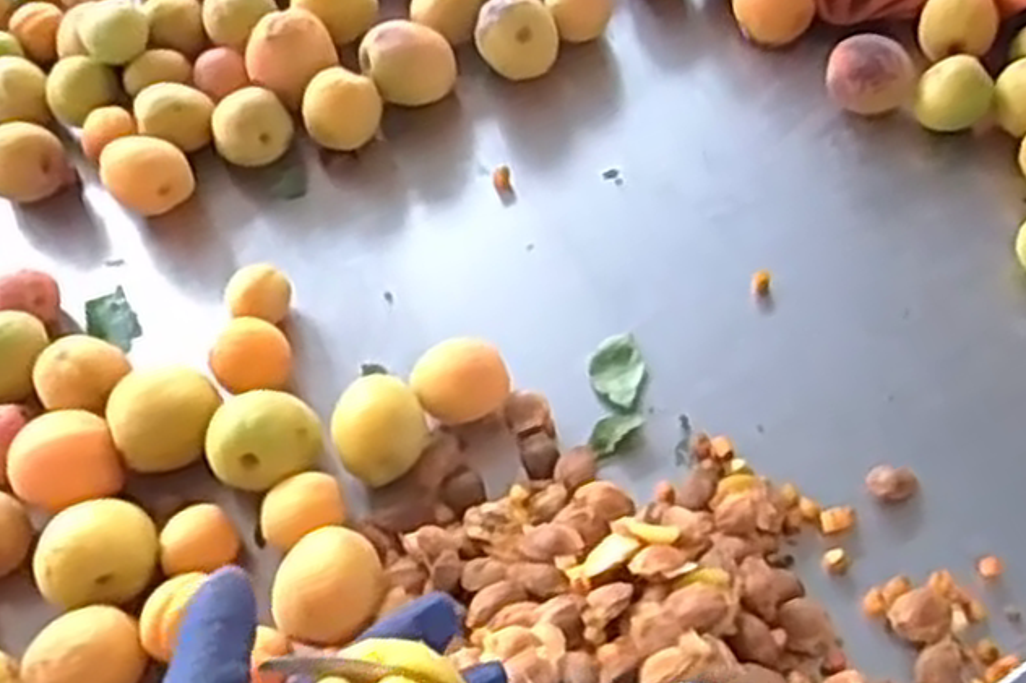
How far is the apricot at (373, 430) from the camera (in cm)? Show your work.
Opposite edges: (378, 371), (378, 489)
True size ≈ 5.2 cm
Size in pixels = 489 - 371 = 118 px
Focal length ≈ 1150 px
Depth = focal length * true size / size in pixels = 1150 * 5.2 / 118 = 50.7 cm
